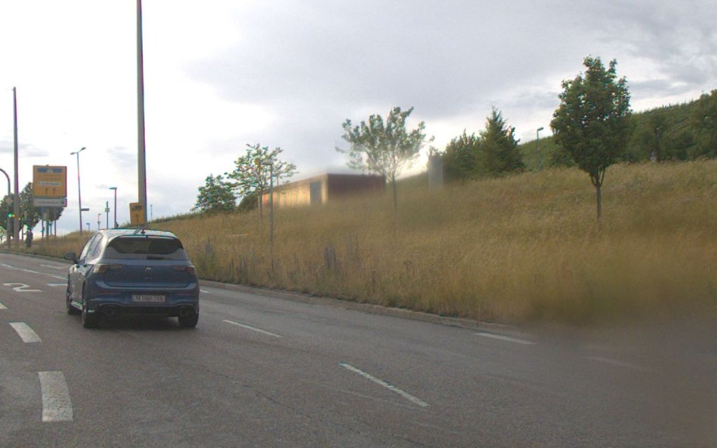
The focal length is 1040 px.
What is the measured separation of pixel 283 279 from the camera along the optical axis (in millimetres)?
26154

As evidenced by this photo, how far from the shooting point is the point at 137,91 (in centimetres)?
4449

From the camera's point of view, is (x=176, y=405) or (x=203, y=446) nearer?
(x=203, y=446)

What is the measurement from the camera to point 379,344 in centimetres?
1412

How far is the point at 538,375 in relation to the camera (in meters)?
11.2

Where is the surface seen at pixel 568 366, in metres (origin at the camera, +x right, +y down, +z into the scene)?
(2.40, 1.56, 12.19)

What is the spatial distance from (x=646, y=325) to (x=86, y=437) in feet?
31.4

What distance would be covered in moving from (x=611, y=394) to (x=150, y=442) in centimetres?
468

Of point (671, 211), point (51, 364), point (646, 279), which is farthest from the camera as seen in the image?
point (671, 211)

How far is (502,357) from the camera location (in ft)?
42.6

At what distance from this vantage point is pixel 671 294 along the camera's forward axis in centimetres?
1521

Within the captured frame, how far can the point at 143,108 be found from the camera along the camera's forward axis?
4452 centimetres

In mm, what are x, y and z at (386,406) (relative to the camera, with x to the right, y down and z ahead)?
(231, 1466, 8840)

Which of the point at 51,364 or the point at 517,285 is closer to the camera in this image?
the point at 51,364

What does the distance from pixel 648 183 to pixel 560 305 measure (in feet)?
96.0

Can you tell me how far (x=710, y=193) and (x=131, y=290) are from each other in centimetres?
2820

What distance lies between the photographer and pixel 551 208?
41.4m

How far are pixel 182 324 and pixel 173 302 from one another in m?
0.33

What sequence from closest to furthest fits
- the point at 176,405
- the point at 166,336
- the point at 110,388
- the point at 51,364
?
the point at 176,405
the point at 110,388
the point at 51,364
the point at 166,336

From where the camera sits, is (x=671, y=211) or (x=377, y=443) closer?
(x=377, y=443)

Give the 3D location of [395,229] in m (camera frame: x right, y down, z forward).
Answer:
(1.53, 0.22, 43.92)

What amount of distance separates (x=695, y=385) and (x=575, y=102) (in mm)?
23944

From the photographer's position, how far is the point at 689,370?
40.4ft
